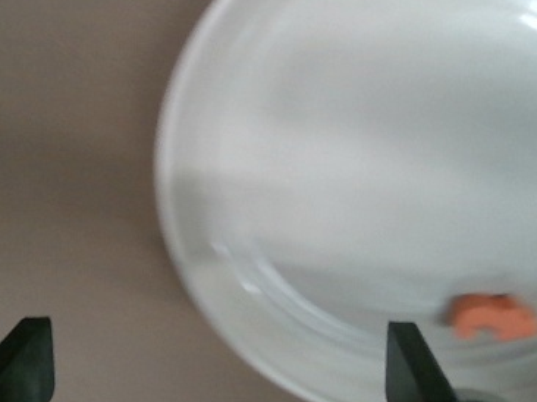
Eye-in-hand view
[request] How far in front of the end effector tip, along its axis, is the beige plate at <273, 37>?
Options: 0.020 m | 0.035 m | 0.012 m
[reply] 0.035 m
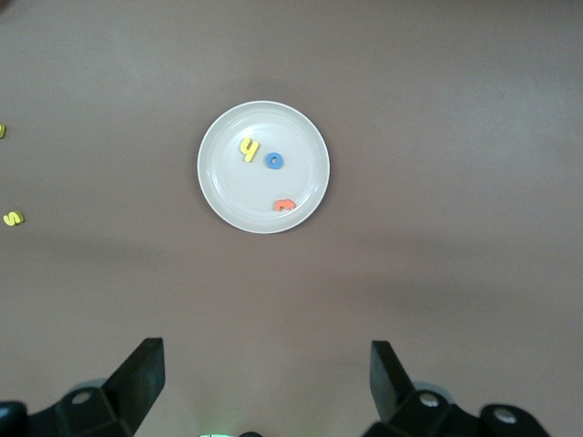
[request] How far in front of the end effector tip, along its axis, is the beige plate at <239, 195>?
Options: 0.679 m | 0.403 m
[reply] 0.403 m
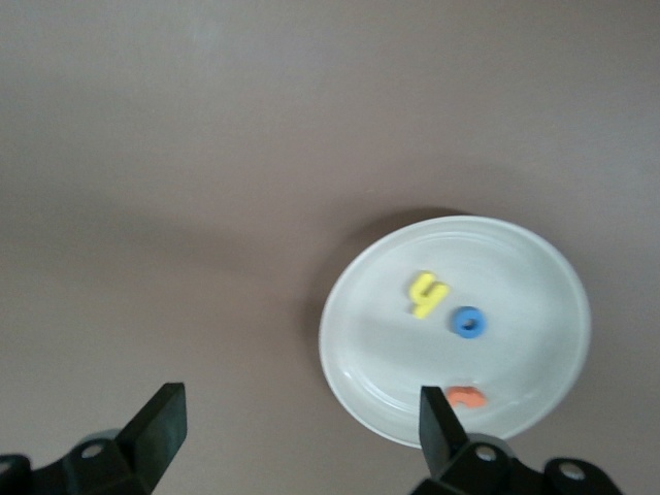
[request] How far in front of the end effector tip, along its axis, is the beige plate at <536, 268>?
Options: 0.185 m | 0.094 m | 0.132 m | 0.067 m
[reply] 0.132 m
